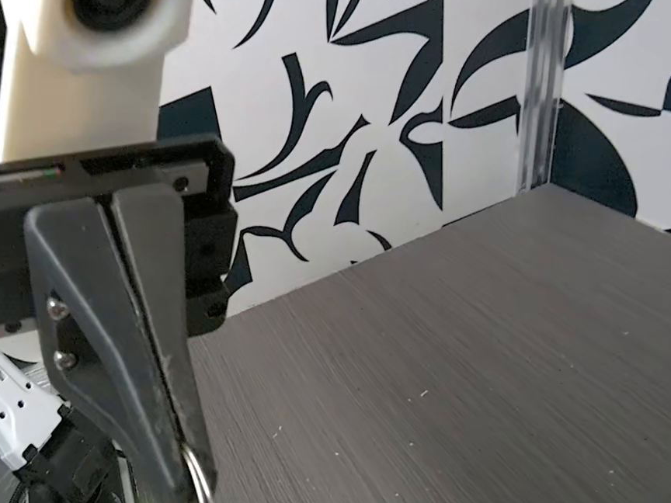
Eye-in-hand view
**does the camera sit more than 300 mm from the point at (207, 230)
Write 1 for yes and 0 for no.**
0

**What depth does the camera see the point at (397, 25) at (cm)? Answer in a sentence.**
The point at (397, 25) is at a depth of 78.6 cm.

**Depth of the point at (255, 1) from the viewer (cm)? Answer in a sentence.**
The range from the camera to the point at (255, 1) is 67.2 cm.

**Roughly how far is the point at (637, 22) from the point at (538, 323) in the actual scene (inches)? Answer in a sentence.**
The segment joining the point at (637, 22) and the point at (538, 323) has a length of 14.4 in.

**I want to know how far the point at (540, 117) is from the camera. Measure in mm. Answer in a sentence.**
The camera sees the point at (540, 117) at a depth of 943 mm.

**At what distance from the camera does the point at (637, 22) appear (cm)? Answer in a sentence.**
Relative to the camera, the point at (637, 22) sits at a depth of 80.6 cm.

